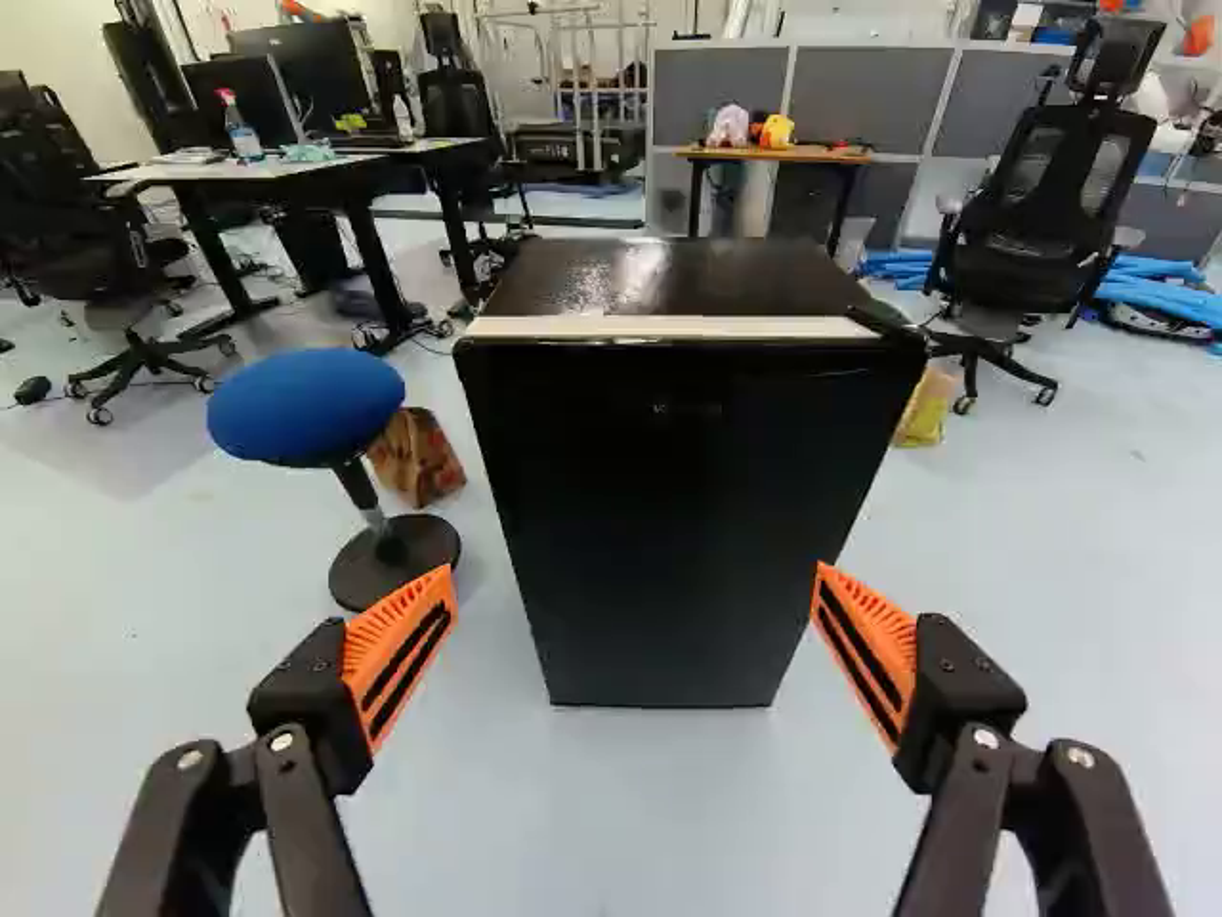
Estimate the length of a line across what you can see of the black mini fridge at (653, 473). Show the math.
Actual size ≈ 44.7 cm
Opposite edges: (489, 473), (875, 473)
Size in the image = 875 − 489 = 386 px
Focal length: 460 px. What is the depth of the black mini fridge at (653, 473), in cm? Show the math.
Depth = focal length × actual size / size in the image = 460 × 44.7 / 386 = 53.3 cm
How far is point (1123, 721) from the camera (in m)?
0.895
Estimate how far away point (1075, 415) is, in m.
1.738
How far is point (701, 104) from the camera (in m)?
2.717
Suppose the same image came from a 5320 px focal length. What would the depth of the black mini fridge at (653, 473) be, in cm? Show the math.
Depth = focal length × actual size / size in the image = 5320 × 44.7 / 386 = 616.1 cm
